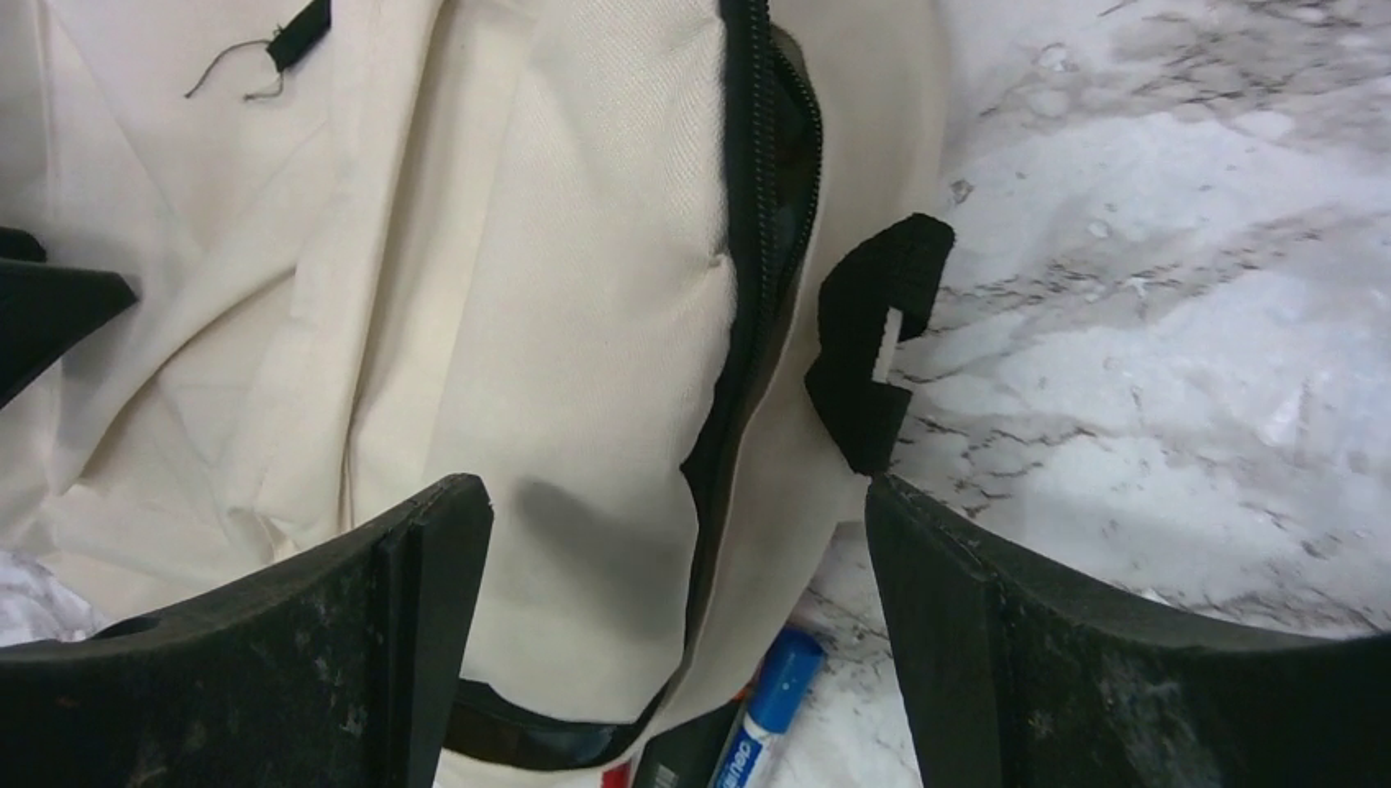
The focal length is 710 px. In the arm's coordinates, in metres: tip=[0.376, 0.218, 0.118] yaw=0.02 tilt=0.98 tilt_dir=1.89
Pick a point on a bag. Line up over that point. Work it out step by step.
Bag: pixel (566, 187)
Going straight down, the gripper lands at: (700, 484)
Offset right in the picture ≈ -0.031 m
Offset up in the picture ≈ 0.070 m
Picture right, in the arm's axes = (cos(yaw), sin(yaw)) = (cos(0.02), sin(0.02)) = (1.000, 0.020)
Picture up, in the arm's axes = (-sin(yaw), cos(yaw)) = (-0.020, 1.000)
Move = offset right * picture right + offset up * picture up = -0.031 * (1.000, 0.020) + 0.070 * (-0.020, 1.000) = (-0.032, 0.069) m
Target = tip + move = (0.376, 0.218) + (-0.032, 0.069) = (0.344, 0.287) m
Length of the move = sqrt((-0.032)^2 + 0.069^2) = 0.076 m
Lined up already (within 0.02 m)? 0.076 >= 0.02, so no
